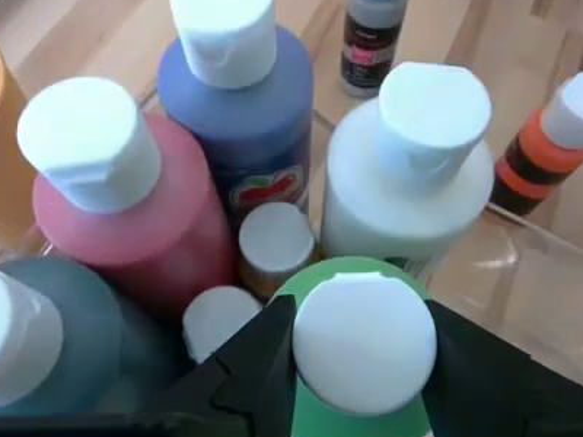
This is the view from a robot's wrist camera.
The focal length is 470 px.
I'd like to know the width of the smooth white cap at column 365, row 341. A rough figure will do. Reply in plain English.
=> To grasp the smooth white cap at column 365, row 341, the gripper must open about 3 centimetres.
